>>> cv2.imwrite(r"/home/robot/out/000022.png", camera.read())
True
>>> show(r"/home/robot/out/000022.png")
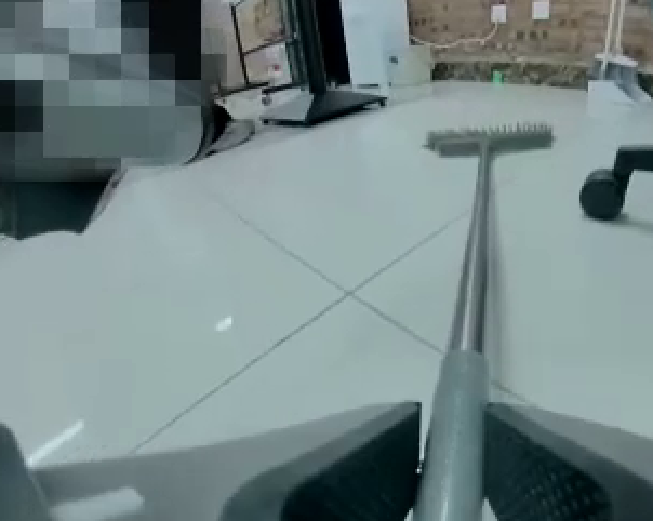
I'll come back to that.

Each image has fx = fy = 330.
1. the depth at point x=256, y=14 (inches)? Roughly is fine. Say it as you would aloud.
one hundred one inches
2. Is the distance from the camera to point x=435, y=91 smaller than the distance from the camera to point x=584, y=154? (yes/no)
no
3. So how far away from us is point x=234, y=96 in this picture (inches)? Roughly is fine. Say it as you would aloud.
one hundred twenty-one inches
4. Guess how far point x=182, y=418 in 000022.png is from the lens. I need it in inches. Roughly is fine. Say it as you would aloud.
ten inches
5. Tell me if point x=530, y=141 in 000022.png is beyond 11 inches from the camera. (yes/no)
yes
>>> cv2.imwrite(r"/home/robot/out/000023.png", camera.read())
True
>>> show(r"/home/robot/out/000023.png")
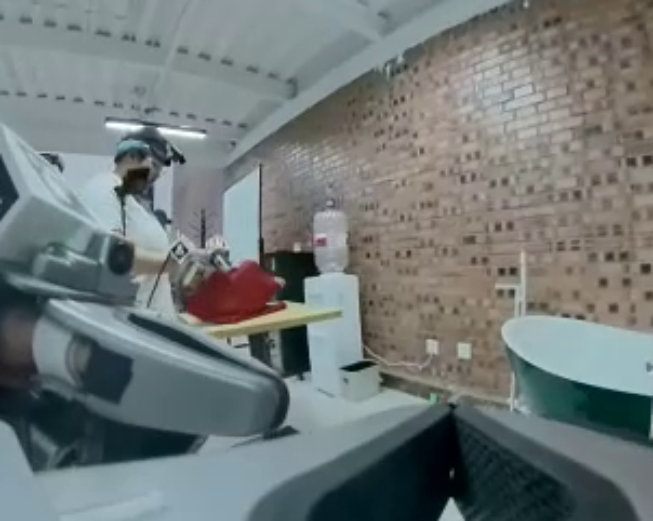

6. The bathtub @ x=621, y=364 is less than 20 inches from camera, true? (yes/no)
no
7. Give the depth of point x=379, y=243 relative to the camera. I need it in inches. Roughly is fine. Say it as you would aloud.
eighty-nine inches
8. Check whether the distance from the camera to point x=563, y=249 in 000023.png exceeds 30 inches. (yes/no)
yes
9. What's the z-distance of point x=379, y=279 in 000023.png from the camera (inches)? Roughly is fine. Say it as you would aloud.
ninety inches
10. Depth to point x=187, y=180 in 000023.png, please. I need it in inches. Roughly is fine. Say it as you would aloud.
one hundred ninety-nine inches
